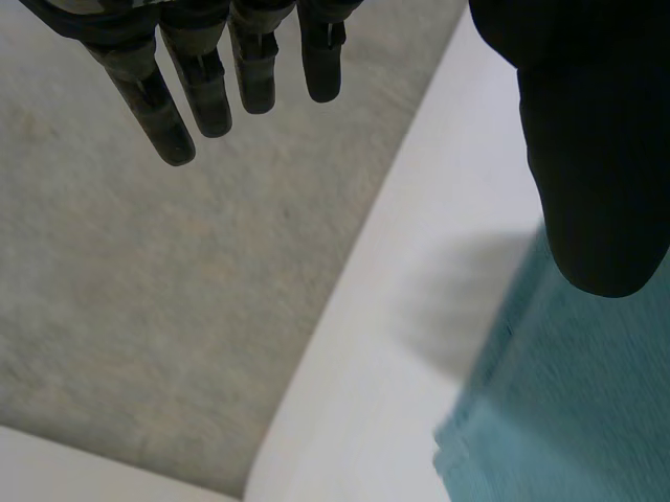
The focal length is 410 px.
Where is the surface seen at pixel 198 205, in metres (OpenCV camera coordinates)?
(-0.169, -0.060, 0.505)

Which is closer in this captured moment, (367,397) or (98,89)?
(367,397)

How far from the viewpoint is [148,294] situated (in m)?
0.496

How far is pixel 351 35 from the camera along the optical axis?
0.539 m

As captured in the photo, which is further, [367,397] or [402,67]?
[402,67]

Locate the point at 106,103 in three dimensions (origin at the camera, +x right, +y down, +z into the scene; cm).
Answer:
(-26.8, -17.7, 47.5)

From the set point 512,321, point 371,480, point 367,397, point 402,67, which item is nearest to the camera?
point 512,321

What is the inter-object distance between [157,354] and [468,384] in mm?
412

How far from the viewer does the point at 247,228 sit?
0.520 metres

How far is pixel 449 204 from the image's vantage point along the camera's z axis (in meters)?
0.333

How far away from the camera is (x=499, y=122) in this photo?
312mm

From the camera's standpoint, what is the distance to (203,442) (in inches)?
20.47

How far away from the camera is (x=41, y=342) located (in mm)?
472

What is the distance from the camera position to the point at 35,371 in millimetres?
472

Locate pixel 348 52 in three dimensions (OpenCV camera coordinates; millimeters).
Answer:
(16, -267, 540)

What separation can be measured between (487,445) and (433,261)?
0.507 feet

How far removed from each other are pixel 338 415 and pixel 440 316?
142 mm

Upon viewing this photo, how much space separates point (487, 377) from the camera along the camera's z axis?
0.202 meters

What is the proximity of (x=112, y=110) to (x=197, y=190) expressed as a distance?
0.431 ft

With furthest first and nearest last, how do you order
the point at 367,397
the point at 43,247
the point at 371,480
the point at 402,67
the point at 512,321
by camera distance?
the point at 402,67 > the point at 43,247 > the point at 367,397 > the point at 371,480 > the point at 512,321

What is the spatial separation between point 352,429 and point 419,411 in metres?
0.091

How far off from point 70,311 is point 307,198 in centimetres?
31.3
